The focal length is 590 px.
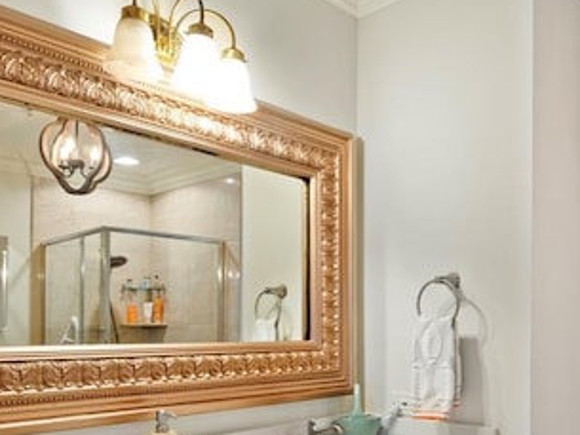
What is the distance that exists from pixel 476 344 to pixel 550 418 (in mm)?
348

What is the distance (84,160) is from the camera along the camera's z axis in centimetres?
168

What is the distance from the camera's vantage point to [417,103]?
216cm

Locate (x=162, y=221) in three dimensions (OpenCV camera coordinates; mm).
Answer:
(-356, 22, 1805)

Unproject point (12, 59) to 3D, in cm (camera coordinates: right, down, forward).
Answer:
(-63, -35, 158)

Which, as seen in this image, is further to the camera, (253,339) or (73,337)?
(253,339)

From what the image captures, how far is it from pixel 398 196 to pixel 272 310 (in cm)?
62

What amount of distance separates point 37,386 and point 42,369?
0.14ft

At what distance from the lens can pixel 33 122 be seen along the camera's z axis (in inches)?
63.5

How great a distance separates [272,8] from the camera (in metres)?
2.15

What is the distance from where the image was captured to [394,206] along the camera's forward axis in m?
2.18

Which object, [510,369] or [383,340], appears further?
[383,340]

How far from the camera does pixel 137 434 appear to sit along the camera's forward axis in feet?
5.29

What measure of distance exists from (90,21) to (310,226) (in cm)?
91

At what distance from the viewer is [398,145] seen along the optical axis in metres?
2.20

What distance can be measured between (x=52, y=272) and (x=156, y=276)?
281 mm

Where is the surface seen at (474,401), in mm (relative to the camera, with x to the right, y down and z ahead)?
(607, 607, 1807)

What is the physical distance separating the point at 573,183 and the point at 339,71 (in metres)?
0.97

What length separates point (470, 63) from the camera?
6.62 feet

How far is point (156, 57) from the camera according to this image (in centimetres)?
176
